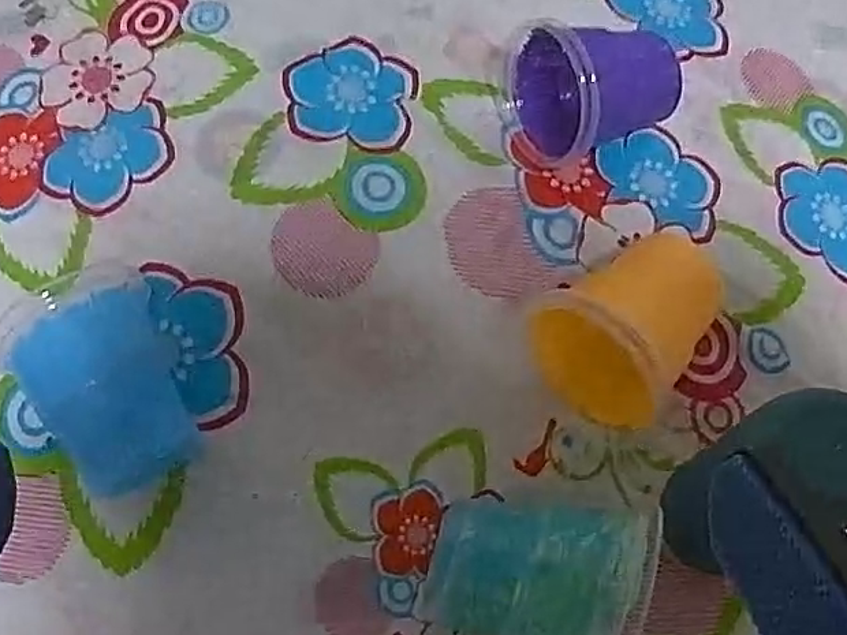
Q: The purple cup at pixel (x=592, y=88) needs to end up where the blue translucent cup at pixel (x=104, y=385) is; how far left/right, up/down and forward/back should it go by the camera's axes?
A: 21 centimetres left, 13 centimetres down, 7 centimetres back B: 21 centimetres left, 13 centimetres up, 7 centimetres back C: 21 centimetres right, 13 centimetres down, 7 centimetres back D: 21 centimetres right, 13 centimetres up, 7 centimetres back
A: A
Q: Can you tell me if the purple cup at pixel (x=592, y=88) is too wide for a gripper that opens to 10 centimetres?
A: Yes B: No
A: B
